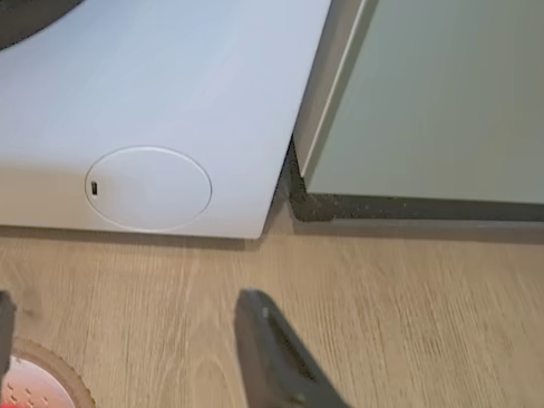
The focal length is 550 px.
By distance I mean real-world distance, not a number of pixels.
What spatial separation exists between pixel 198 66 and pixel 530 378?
40.8cm

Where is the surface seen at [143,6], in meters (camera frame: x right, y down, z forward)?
(-0.080, -0.126, 0.342)

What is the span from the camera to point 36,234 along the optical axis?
1.741ft

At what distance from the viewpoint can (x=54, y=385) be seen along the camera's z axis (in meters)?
0.313

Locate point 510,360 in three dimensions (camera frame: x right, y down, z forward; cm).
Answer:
(20.8, 14.2, 56.6)

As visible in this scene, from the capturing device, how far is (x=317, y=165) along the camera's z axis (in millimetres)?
502

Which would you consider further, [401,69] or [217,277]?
[217,277]

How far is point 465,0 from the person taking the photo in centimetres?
40.0

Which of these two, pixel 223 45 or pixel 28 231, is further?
pixel 28 231

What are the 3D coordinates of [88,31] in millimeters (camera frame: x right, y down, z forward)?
(-118, -114, 347)

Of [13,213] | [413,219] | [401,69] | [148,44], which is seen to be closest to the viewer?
[148,44]

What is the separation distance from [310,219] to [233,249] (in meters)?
0.082

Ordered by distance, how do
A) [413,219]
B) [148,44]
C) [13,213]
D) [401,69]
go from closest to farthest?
[148,44] < [401,69] < [13,213] < [413,219]

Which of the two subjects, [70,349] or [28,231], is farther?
[28,231]

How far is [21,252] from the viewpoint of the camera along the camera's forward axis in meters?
0.515

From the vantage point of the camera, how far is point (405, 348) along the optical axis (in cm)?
54.9

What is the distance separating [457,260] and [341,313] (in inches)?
5.88

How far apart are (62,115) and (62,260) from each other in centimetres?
18.2

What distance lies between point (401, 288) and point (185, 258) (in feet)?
0.700

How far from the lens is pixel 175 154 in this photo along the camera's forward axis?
0.448 metres

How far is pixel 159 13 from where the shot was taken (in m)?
0.348

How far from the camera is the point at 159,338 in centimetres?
49.5

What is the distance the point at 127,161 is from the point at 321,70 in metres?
0.165
